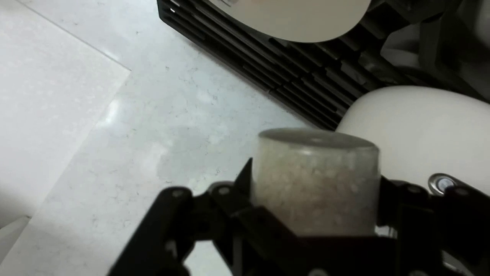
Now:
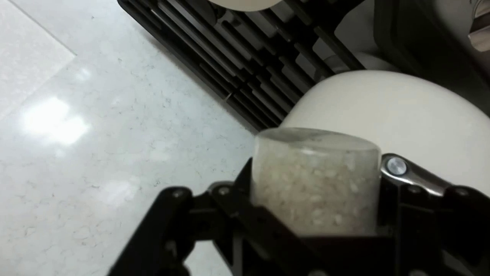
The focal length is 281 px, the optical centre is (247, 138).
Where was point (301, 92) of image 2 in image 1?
[345, 91]
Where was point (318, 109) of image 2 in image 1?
[371, 128]
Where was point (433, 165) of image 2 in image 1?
[477, 181]
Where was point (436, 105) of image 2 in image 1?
[478, 124]
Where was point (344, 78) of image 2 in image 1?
[392, 97]
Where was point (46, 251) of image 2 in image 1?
hidden
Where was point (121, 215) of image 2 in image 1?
hidden
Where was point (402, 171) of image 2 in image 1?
hidden
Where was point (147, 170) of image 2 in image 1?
[207, 163]
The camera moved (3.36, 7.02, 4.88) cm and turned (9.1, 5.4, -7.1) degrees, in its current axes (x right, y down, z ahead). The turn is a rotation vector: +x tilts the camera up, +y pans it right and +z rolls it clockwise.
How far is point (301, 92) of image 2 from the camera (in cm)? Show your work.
Match in image 1: (345, 91)
Lens distortion: small
Corrected for the turn = (345, 91) rotated by (-9.1, -5.4, 7.1) degrees = (317, 147)
Disparity in y = 147 − 92 = 55 px
Pixels from centre = 147 − 138 = 9 px
Depth = (focal length × move down − pixels from centre × move ahead) ÷ disparity = (281 × 7.02 − 9 × 4.88) ÷ 55 = (1972.62 − 43.92) ÷ 55 = 1928.7 ÷ 55 = 35.1 cm
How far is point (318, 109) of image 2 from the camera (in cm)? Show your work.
Match in image 1: (371, 128)
Lens distortion: small
Corrected for the turn = (371, 128) rotated by (-9.1, -5.4, 7.1) degrees = (339, 186)
Disparity in y = 186 − 109 = 77 px
Pixels from centre = 186 − 138 = 48 px
Depth = (focal length × move down − pixels from centre × move ahead) ÷ disparity = (281 × 7.02 − 48 × 4.88) ÷ 77 = (1972.62 − 234.24) ÷ 77 = 1738.38 ÷ 77 = 22.6 cm
